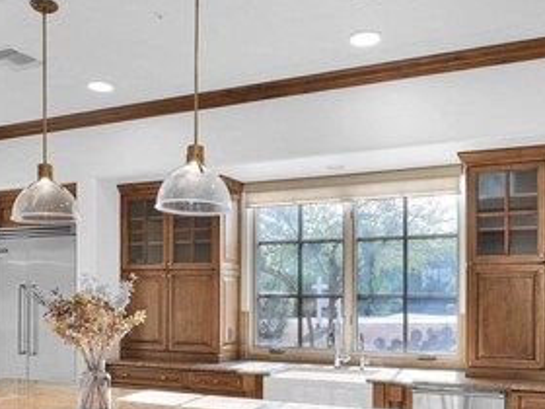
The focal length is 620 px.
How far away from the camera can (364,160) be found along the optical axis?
4.63 metres

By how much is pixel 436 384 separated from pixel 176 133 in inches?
106

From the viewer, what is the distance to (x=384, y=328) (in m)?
5.01

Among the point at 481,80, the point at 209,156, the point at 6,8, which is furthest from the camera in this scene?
the point at 209,156

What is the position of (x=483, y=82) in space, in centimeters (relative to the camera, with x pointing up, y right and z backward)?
(73, 130, -402)

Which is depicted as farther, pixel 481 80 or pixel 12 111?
pixel 12 111

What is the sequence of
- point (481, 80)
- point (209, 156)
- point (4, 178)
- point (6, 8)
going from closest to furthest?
point (6, 8) < point (481, 80) < point (209, 156) < point (4, 178)

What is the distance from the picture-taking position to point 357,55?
4.07 meters

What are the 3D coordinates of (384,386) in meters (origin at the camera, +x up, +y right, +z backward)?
(-1.23, 0.75, -4.10)

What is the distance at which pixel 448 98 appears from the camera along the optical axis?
409cm

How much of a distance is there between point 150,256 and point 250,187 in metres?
1.05

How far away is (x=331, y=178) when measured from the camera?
17.1 feet

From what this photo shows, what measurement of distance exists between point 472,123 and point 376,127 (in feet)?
1.98

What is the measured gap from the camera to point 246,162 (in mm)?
4695

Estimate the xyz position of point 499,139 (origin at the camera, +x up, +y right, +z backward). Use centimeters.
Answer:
(39, 141, -401)

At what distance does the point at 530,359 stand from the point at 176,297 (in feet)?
9.10

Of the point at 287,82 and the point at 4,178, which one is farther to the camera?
the point at 4,178

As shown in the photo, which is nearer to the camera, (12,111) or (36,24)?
(36,24)

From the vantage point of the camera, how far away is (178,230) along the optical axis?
5296mm

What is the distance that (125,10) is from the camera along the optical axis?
135 inches

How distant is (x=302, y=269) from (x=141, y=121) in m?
1.82

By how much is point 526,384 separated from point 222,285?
2.41 m

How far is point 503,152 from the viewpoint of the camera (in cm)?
424
